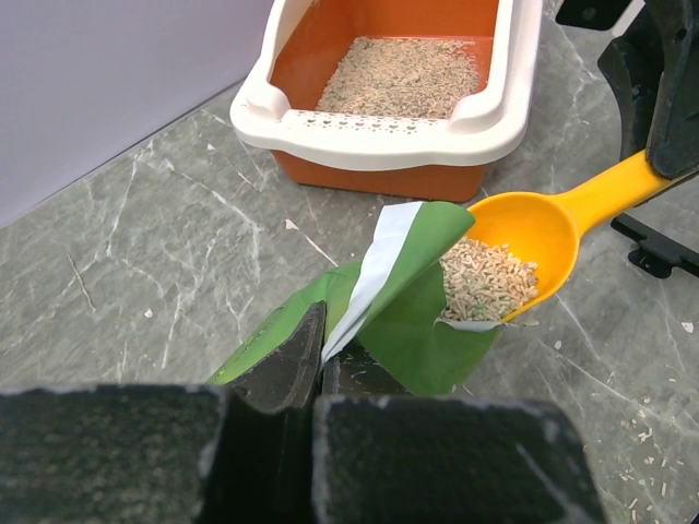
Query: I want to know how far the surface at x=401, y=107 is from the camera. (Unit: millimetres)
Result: Its depth is about 528 millimetres.
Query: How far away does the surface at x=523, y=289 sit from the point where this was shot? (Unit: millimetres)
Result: Roughly 217 millimetres from the viewpoint.
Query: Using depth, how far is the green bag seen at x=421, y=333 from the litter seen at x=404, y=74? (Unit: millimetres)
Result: Roughly 496 millimetres.
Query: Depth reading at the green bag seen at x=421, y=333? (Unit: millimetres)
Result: Roughly 169 millimetres.
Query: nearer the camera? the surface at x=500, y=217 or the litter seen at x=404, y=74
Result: The surface at x=500, y=217, I think.
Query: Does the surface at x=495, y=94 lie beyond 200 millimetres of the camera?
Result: yep
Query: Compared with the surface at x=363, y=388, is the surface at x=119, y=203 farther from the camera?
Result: yep
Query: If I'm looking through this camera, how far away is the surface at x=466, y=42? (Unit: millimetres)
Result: 612 millimetres from the camera.
